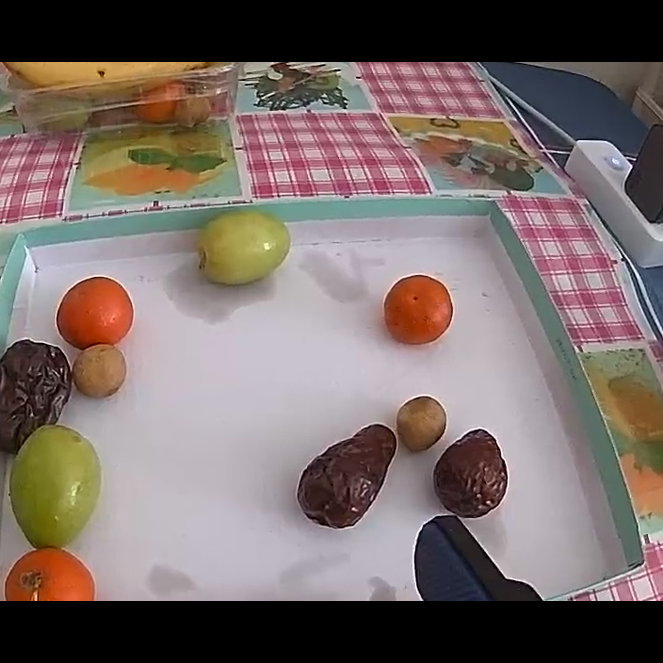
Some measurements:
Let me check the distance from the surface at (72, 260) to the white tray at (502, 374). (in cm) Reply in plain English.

About 25.2 cm apart.

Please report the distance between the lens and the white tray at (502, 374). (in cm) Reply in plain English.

Depth: 30.5 cm.

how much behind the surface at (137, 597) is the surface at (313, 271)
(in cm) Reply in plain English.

12.1 cm, approximately.

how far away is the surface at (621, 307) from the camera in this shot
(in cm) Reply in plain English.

35.9 cm or so.

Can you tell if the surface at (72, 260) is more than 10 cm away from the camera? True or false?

True

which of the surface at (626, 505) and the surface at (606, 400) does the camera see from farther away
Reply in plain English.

The surface at (606, 400) is the farther one.

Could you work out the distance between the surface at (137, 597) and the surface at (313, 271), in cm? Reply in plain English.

Approximately 19.9 cm.

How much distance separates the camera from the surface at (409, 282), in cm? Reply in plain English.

It's about 29.7 cm away.

